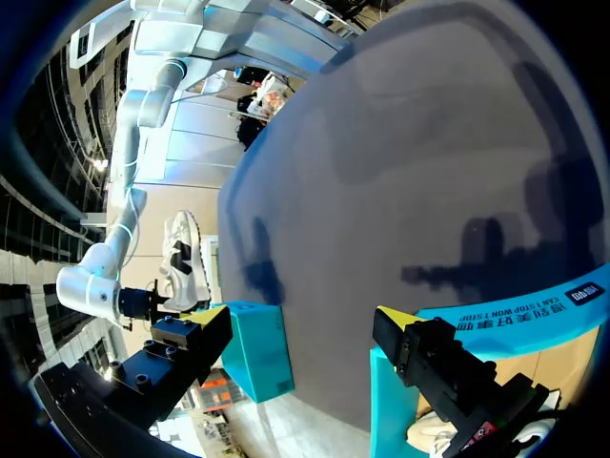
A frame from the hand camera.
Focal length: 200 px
camera to the spot at (243, 236) distance pls
(in centimeters) Just the number.
=> 80.6
Figure out whether the white shoe at (180, 266) or the spot at (299, 163) is nearer the camera.
=> white shoe at (180, 266)
What's the depth of the spot at (441, 155) in this frame (centimeters)? Just the number.
=> 23.3
Give an estimate of the distance between the spot at (349, 347) and the white shoe at (180, 266). (in centimeters) Just the number.
=> 42.6
Is the spot at (320, 109) nearer to the point the photo was taken from than the spot at (171, 120)? (Y/N)
=> Y
How far does the spot at (349, 347) lie from the point of view of this shot (centimeters)? Just the number.
=> 36.6
